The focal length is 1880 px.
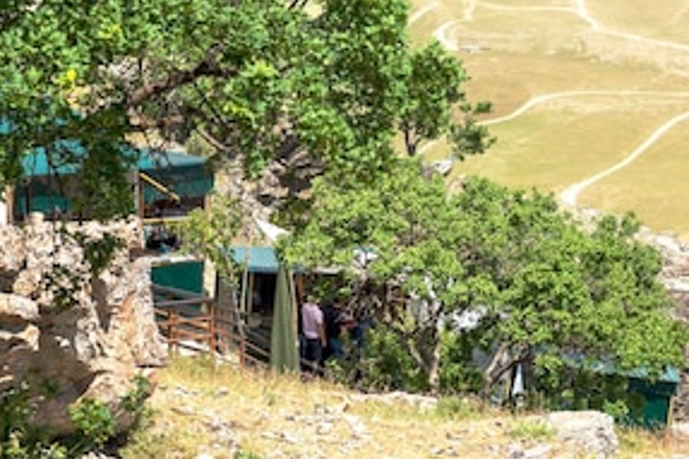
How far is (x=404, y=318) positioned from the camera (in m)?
48.4

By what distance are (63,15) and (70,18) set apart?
8 centimetres

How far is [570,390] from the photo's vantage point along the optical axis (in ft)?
152

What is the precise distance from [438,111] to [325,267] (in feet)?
33.0

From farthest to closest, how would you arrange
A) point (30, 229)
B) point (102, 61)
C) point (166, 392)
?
point (166, 392)
point (30, 229)
point (102, 61)

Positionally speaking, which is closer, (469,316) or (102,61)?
(102,61)

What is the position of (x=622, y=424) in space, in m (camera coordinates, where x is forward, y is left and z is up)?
(43.06, -6.40, -4.47)

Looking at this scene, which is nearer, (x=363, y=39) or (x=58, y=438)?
(x=363, y=39)

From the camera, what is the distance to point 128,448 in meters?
27.6

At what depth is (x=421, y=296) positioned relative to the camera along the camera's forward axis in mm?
44982

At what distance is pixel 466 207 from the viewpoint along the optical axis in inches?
1920

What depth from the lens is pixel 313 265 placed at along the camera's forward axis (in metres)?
45.8

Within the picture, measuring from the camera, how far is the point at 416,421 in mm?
32802

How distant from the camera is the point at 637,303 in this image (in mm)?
48022

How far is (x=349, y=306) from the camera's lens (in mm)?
48479

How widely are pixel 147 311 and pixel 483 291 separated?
14.3 meters

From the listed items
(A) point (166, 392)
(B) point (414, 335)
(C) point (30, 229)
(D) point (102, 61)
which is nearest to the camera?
(D) point (102, 61)

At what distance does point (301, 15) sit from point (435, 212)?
2393 centimetres

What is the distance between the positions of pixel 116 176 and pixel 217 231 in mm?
26140

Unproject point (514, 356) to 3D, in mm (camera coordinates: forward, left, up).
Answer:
(46751, -4247, -3170)

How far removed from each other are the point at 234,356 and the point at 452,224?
717 cm

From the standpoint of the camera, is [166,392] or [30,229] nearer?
[30,229]

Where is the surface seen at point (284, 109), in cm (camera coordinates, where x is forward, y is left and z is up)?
(2018, 64, 128)
